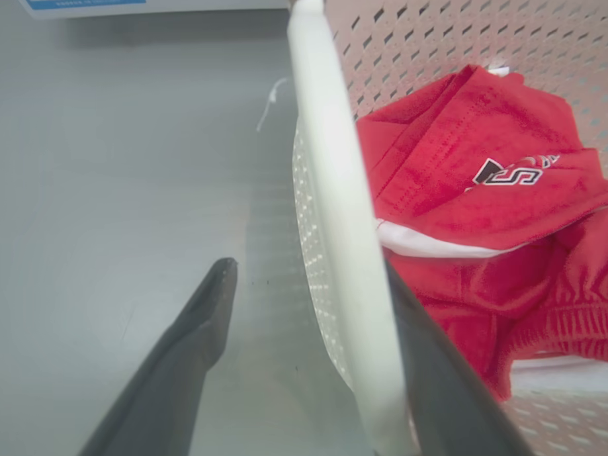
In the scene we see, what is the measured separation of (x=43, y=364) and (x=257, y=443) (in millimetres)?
139

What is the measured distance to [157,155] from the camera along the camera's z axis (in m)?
0.224

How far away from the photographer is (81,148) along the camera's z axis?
0.217 metres

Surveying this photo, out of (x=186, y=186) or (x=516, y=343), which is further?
(x=186, y=186)

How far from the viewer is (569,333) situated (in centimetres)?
13.9

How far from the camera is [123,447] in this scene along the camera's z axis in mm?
51

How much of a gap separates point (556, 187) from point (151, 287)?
0.796 ft

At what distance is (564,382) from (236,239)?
0.210 metres

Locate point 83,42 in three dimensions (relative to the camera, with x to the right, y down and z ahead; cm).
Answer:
(-15.7, -13.2, 23.1)

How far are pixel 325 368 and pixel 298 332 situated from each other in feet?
0.098

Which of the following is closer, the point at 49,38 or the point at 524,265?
the point at 524,265

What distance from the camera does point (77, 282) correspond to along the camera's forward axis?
20.1 centimetres

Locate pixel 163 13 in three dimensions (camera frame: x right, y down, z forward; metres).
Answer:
(-0.105, -0.160, 0.244)

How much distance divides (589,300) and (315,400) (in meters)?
0.162

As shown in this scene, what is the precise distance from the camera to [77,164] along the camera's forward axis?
0.704 ft

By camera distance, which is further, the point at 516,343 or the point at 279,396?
the point at 279,396

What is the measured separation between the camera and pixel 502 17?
0.180 m

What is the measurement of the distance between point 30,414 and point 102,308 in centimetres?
7.3

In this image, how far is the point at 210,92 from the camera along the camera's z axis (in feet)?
0.780

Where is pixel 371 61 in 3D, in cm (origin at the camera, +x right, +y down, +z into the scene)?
(3.8, -9.3, 18.4)

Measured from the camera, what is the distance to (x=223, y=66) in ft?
0.798
